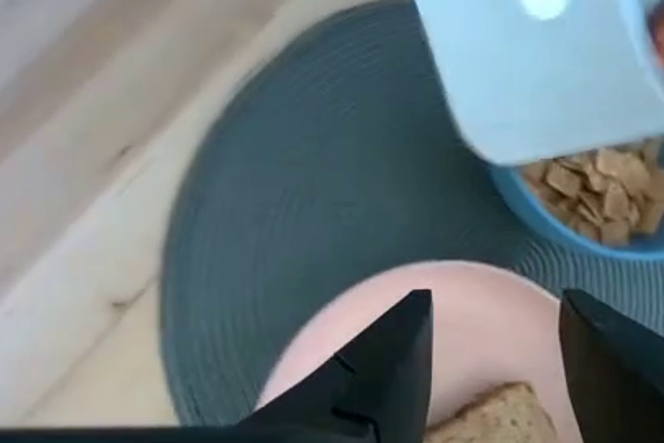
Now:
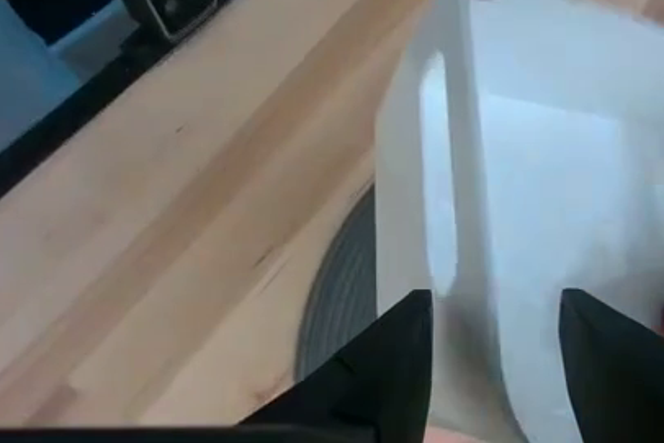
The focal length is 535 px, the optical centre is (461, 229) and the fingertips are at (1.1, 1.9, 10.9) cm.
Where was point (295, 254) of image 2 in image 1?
[160, 152]
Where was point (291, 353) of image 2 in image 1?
[157, 260]
